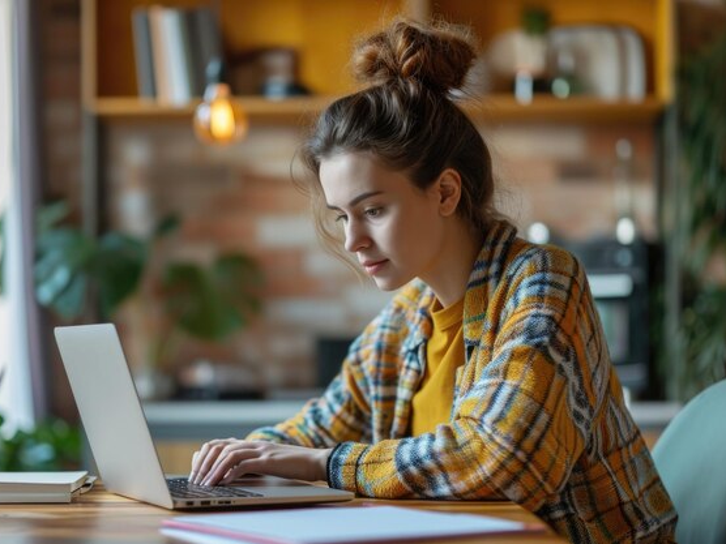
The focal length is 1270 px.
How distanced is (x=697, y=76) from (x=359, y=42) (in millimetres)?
2246

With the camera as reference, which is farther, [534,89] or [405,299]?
[534,89]

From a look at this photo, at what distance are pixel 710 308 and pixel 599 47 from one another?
3.02ft

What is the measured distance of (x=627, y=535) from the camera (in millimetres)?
1665

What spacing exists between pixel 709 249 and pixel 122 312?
6.30 feet

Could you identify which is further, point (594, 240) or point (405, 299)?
point (594, 240)

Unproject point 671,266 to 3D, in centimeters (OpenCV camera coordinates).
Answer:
(98, -2, 402)

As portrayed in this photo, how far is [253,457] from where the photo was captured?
1609mm

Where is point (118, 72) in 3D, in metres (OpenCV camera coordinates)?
(-0.82, -0.67, 4.26)

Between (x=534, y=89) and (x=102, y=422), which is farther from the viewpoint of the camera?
(x=534, y=89)

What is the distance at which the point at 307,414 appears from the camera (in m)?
2.01

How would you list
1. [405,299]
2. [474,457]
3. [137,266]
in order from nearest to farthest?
1. [474,457]
2. [405,299]
3. [137,266]

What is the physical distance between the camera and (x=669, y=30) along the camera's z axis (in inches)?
157

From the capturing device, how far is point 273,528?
1190 mm

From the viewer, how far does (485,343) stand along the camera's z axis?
1687mm

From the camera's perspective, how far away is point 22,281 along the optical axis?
388 centimetres

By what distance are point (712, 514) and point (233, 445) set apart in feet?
2.15

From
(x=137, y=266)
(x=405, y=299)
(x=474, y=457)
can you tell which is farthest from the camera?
(x=137, y=266)

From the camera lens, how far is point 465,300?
69.5 inches

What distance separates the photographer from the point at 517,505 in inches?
57.7

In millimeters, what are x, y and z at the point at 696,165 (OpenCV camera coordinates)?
(1029, -330, 3919)

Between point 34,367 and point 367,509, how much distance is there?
2800mm

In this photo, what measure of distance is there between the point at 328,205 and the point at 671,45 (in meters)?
2.48
